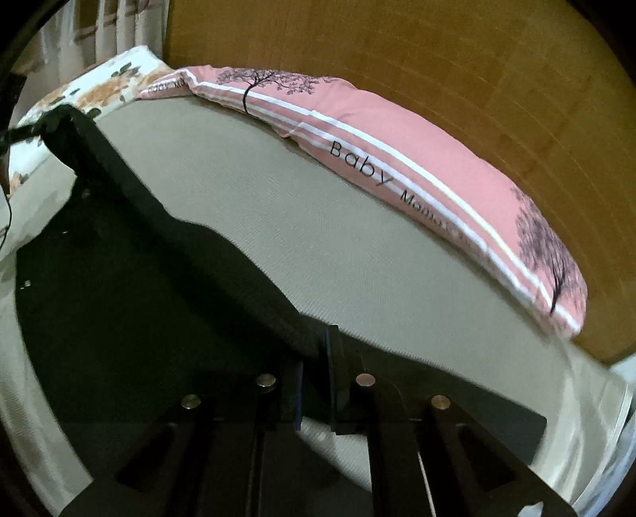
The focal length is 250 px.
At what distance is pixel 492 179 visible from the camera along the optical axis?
261 millimetres

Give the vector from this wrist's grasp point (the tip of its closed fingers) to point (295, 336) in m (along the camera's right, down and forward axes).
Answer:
(-0.012, -0.001, -0.001)

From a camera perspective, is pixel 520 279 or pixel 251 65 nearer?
pixel 520 279

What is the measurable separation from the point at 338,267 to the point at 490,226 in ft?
0.680

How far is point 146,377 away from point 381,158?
13.80 inches

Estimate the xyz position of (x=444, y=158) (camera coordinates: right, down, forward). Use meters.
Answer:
(0.168, -0.146, 0.265)

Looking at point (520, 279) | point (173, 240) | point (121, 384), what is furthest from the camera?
point (520, 279)

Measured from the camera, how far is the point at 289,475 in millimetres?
150

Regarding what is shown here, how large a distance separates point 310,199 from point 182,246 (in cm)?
16.7

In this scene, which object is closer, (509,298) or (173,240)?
(173,240)

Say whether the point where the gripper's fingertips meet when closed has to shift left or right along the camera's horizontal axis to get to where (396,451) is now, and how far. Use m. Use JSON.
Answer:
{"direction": "right", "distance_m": 0.021}

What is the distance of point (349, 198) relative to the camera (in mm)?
317

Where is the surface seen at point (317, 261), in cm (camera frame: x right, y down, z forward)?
(0.2, -1.0, 25.9)

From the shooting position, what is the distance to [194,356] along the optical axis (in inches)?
7.07

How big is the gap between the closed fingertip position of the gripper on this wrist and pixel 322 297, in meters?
0.111

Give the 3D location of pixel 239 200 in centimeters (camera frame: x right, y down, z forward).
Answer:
(-9.4, -8.5, 28.2)

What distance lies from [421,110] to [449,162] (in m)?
0.172

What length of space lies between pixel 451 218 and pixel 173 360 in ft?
1.109

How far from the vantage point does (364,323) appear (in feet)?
0.766

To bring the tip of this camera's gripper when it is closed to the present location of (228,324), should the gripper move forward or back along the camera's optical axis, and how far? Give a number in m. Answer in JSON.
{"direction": "forward", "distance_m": 0.059}

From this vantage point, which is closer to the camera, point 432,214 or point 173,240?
point 173,240

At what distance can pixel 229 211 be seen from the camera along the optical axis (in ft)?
0.890

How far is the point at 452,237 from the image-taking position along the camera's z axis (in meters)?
0.288

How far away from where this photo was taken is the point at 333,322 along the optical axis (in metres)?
0.228

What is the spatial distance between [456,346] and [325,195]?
0.813 feet

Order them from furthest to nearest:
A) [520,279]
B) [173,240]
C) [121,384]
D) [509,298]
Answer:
[509,298] → [520,279] → [173,240] → [121,384]

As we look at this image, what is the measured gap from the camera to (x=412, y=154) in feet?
0.881
